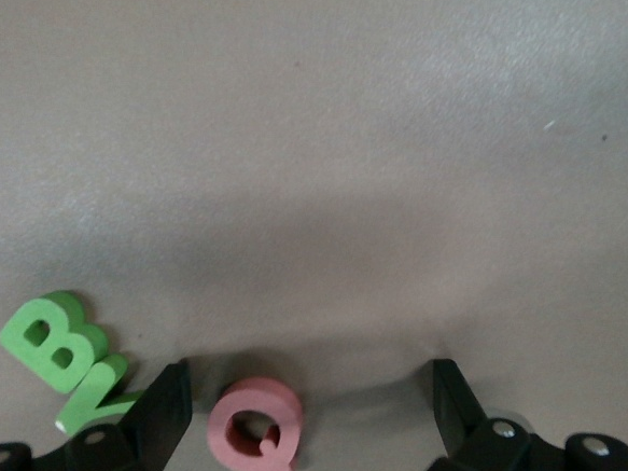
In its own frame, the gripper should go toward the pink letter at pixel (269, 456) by 1.3 cm to the left and 2.1 cm down.
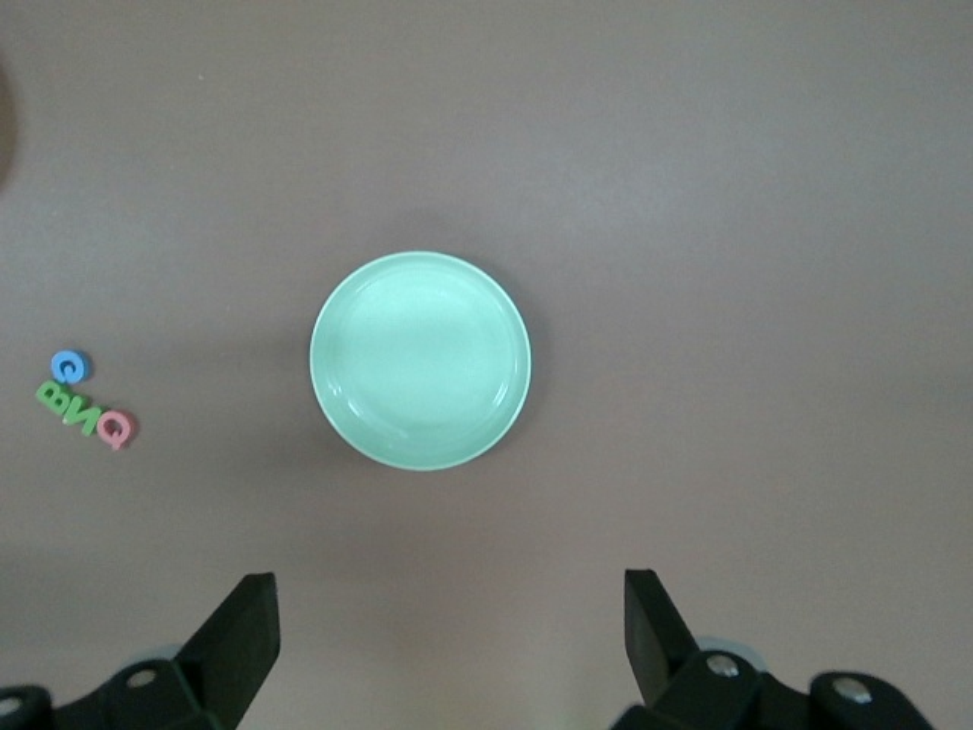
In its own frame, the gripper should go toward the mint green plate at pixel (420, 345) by 5.0 cm to the left and 3.5 cm up.
